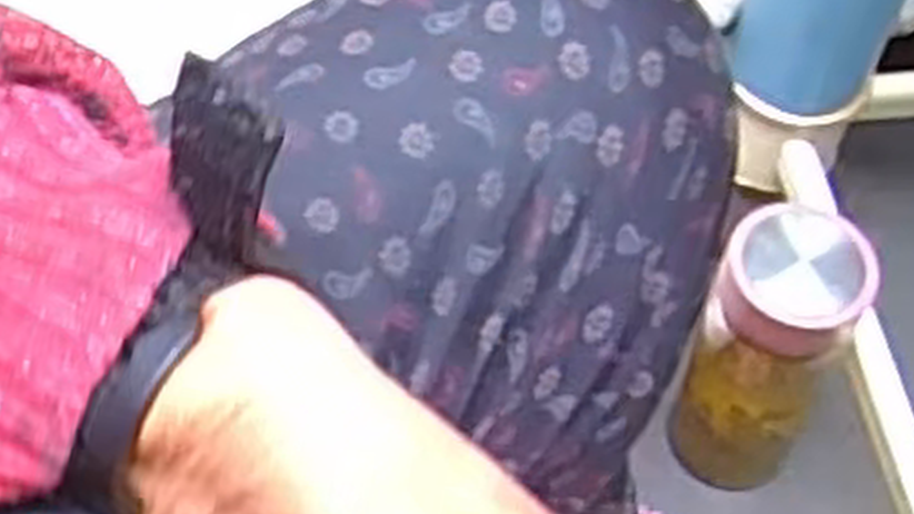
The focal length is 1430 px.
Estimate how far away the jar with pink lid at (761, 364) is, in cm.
72.5
